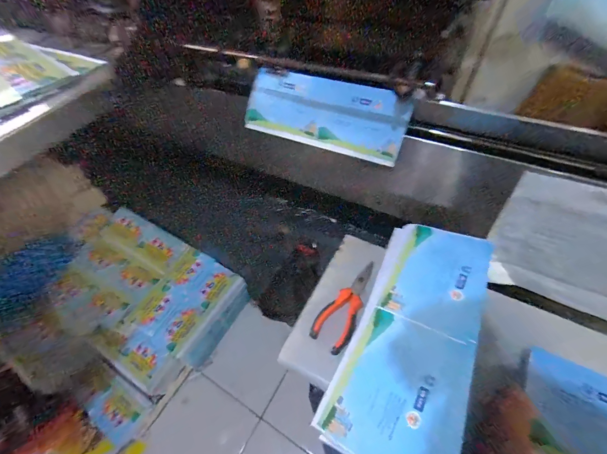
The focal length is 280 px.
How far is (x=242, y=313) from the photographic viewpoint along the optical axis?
1.039 meters

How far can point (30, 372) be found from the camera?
3.059 feet

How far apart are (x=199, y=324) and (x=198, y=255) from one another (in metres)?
0.244

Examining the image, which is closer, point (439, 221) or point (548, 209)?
point (548, 209)

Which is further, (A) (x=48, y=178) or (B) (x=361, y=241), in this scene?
(A) (x=48, y=178)

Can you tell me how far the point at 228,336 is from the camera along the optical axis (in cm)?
103.2

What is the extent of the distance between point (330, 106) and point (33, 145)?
3.896 ft

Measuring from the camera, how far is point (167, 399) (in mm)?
972

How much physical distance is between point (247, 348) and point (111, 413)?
48.2cm

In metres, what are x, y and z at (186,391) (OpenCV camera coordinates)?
(-0.407, 0.574, 0.979)

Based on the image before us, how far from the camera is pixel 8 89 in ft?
1.461

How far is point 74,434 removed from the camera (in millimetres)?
922

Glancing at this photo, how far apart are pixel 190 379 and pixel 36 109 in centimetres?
91.0

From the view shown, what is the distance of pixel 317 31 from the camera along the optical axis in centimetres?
49.8

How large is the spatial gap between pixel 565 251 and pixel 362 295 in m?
0.336

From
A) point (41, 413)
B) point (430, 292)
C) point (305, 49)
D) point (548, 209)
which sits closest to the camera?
point (430, 292)

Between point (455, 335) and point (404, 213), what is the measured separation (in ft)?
0.934

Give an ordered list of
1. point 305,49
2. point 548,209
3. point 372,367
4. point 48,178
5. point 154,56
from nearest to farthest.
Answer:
point 372,367, point 548,209, point 305,49, point 154,56, point 48,178

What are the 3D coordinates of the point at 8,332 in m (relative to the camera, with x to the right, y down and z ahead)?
(-0.970, 0.349, 0.929)

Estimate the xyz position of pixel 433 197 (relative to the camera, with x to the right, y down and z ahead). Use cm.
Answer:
(23.6, -5.4, 51.3)

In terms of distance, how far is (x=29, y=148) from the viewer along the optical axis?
1040mm

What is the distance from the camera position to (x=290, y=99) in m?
0.553

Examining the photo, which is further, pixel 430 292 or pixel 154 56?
pixel 154 56
